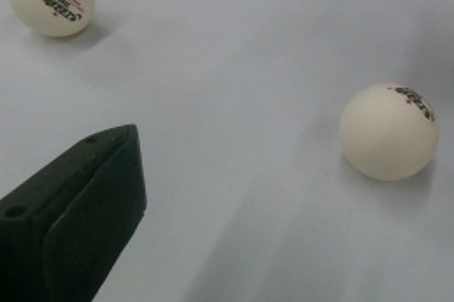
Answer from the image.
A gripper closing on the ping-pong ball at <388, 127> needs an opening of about 3.6 cm.
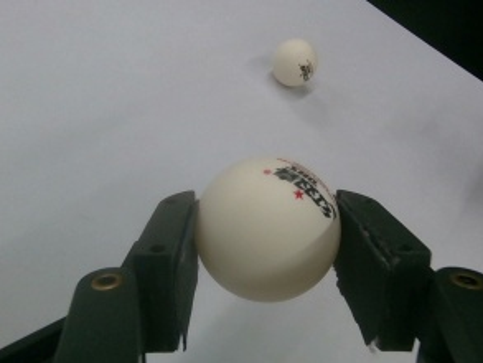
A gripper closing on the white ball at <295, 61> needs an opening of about 3.6 cm.
